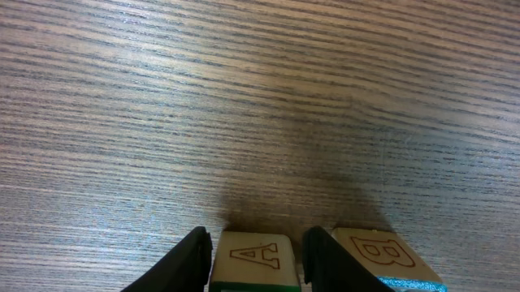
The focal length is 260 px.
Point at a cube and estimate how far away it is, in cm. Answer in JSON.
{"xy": [253, 264], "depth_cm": 8.8}
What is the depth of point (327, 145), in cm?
10.4
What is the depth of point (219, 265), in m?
0.086
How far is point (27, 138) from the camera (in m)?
0.102
